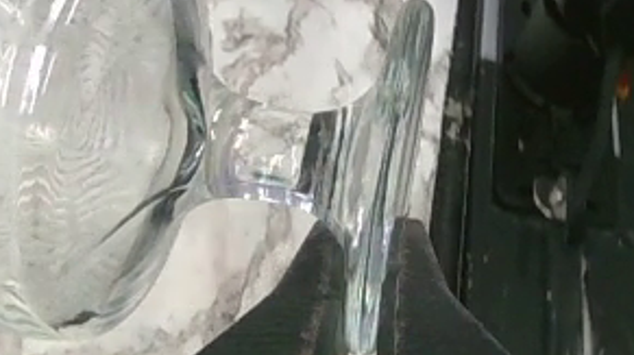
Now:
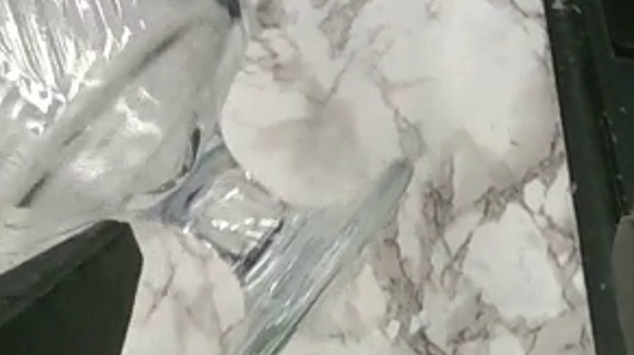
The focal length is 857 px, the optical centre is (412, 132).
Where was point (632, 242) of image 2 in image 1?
on the gripper
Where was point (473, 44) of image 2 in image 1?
hidden
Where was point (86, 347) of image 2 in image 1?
on the gripper
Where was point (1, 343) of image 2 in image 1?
on the gripper
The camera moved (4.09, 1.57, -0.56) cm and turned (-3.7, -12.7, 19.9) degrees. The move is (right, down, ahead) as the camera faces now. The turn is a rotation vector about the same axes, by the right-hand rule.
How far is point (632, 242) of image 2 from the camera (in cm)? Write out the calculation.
Match in image 1: it moves with the camera, so can't triangulate
Depth by eye ≈ 13.6 cm
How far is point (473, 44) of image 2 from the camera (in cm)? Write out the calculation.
Match in image 1: hidden, so can't triangulate
Depth by eye ≈ 45.9 cm
